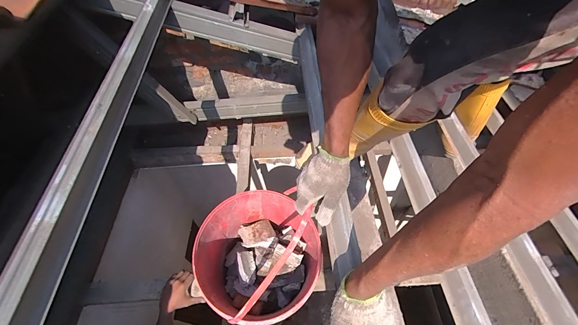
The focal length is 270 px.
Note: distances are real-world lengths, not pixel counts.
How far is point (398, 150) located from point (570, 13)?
42.9cm

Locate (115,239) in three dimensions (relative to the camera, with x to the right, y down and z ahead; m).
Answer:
(-0.843, 0.375, 1.289)

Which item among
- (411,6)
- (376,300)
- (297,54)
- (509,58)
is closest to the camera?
(509,58)

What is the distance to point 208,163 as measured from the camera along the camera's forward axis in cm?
128.3

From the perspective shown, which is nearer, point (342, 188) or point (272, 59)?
point (342, 188)

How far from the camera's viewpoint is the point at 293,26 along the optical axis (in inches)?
41.73

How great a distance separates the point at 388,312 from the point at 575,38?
0.40 metres

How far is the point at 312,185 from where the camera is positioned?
509 mm

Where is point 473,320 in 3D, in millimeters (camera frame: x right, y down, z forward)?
(317, 273, 458)

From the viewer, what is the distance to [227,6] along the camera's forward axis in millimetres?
867

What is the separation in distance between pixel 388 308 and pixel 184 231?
64.35 inches

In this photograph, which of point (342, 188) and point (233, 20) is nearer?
point (342, 188)

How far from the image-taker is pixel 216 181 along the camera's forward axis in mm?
1852

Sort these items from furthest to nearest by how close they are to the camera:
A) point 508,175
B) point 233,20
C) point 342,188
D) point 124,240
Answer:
point 124,240 > point 233,20 > point 342,188 > point 508,175

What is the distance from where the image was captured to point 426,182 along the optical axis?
59.8 cm

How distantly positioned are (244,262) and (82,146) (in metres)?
0.49

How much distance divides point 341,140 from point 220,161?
37.98 inches

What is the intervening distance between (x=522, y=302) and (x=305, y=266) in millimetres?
603

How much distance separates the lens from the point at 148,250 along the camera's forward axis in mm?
1527

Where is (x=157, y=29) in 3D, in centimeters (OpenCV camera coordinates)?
(-35.8, -36.2, 72.6)

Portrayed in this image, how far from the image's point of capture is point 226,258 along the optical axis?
0.89 meters

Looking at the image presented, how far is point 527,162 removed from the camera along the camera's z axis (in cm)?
18.6

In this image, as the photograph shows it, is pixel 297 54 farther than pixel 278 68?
No
